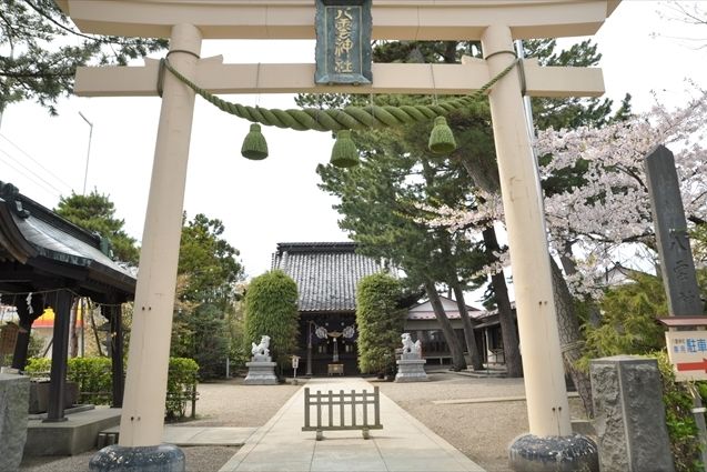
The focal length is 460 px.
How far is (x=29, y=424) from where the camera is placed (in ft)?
21.9

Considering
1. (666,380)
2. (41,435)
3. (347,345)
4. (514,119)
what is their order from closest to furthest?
1. (666,380)
2. (514,119)
3. (41,435)
4. (347,345)

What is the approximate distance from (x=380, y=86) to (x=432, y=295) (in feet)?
58.0

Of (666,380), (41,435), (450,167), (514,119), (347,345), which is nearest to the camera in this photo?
(666,380)

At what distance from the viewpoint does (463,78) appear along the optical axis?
5473mm

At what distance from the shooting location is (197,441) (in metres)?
7.35

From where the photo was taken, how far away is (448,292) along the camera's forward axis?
33781 millimetres

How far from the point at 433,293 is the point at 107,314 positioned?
15.5 meters

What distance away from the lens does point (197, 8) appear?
541 centimetres

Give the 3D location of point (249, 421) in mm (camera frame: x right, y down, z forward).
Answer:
(-2275, 4042, 9953)

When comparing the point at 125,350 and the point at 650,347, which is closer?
the point at 650,347

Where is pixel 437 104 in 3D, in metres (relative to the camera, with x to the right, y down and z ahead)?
(0.97, -1.50, 5.22)

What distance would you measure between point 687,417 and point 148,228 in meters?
5.50

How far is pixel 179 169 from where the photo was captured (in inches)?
197

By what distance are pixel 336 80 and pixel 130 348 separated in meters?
3.59

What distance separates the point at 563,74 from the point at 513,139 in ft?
3.68

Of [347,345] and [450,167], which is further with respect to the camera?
[347,345]

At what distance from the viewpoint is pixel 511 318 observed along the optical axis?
62.3 ft

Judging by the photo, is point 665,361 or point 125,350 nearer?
point 665,361

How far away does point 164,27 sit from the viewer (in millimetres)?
5426

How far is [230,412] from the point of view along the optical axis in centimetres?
1143

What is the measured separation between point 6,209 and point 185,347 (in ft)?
57.3

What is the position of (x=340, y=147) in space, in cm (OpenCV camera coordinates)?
(-15, -98, 506)
